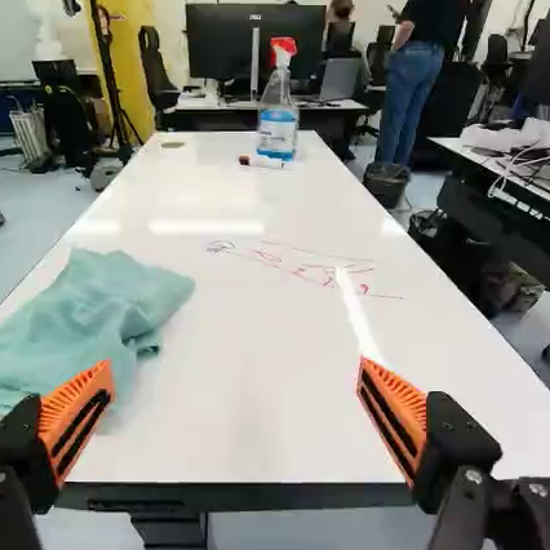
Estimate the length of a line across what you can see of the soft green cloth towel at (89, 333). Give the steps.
Physical span ≈ 22.6 cm
Opposite edges: (0, 413), (162, 269)
Span in the image = √((162 - 0)² + (413 - 269)²) = 217 px
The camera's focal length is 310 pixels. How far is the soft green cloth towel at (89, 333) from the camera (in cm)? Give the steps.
Depth = focal length × physical span / span in the image = 310 × 22.6 / 217 = 32.3 cm
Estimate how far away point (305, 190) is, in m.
0.693
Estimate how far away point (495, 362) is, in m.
0.309
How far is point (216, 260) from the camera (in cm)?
46.1
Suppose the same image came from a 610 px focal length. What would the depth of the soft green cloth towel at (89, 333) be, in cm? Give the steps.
Depth = focal length × physical span / span in the image = 610 × 22.6 / 217 = 63.5 cm
